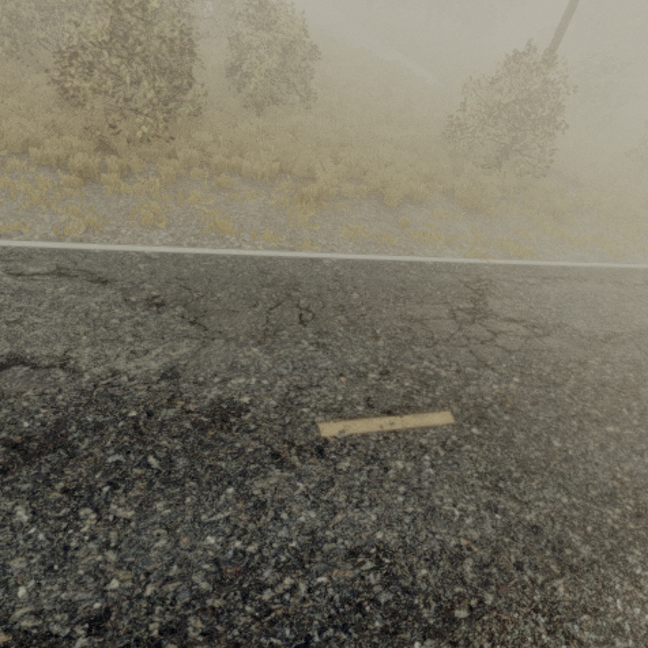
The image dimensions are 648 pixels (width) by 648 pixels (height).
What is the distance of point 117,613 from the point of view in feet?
11.8

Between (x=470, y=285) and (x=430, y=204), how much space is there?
3569 millimetres

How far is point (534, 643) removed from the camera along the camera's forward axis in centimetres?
404

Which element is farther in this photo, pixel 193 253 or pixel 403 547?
pixel 193 253

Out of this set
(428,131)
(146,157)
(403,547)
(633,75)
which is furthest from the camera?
(633,75)

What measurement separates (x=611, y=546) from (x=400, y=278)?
4737 mm

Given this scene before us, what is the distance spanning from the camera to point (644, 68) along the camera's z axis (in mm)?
24348

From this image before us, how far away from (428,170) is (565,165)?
8.06m

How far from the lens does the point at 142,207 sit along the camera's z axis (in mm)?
8129

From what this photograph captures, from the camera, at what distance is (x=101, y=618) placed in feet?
11.7

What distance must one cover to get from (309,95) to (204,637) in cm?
1378

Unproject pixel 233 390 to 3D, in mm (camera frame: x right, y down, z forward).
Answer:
(-1066, 763, 5277)

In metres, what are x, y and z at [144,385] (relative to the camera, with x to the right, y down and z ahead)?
(-2.03, 0.68, 5.09)

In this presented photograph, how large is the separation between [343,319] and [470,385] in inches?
80.6

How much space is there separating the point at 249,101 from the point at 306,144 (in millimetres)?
2436

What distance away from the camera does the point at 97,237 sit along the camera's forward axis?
283 inches

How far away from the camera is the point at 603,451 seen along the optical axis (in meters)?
5.72

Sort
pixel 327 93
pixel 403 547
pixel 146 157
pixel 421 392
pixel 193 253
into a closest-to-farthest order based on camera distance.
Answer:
pixel 403 547 → pixel 421 392 → pixel 193 253 → pixel 146 157 → pixel 327 93

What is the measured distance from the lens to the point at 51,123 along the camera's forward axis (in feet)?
33.1

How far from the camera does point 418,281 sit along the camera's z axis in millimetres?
7828

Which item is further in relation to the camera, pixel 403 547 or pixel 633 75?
pixel 633 75

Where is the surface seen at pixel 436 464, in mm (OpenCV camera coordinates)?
(1296, 1598, 5085)

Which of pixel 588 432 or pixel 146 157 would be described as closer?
pixel 588 432
